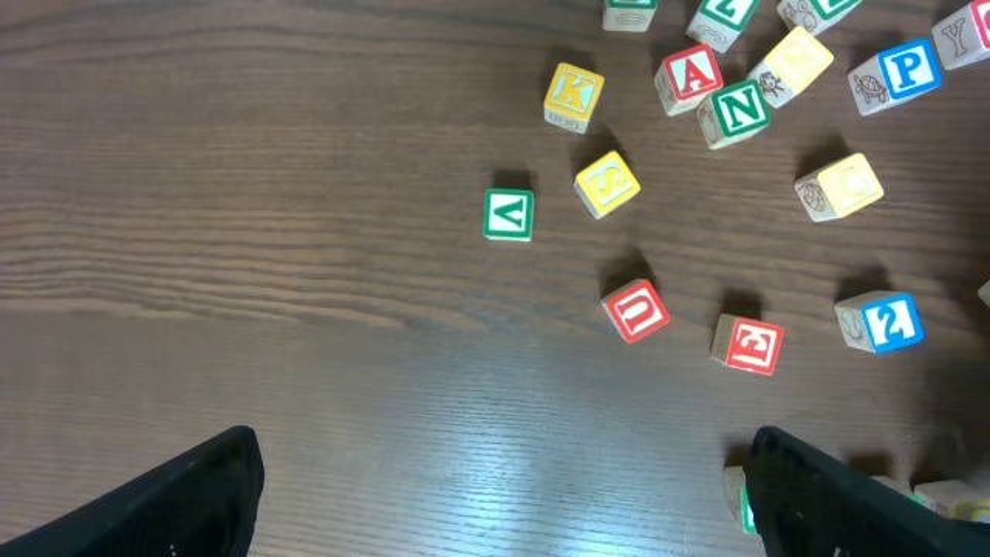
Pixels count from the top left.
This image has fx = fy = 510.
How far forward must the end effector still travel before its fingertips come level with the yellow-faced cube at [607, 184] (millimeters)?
Estimated 235mm.
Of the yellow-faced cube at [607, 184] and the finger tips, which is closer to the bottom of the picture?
The finger tips are nearer the bottom of the picture than the yellow-faced cube at [607, 184].
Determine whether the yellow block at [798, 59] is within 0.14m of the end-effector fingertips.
No
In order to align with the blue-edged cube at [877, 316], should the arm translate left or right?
For the blue-edged cube at [877, 316], it's right.
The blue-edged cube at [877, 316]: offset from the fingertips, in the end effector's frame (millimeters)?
The gripper should go 227mm to the right, 79mm down and 188mm forward.
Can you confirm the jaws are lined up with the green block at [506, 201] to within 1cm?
No
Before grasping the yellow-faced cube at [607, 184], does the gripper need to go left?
No
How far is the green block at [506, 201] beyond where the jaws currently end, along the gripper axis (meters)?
0.236m or so.
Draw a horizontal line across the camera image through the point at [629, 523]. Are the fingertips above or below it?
In the camera image, the fingertips are above the point at [629, 523].
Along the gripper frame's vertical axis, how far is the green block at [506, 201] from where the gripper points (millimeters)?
The TCP, moving up or down in the gripper frame to center on the green block at [506, 201], needs to go 24mm down.
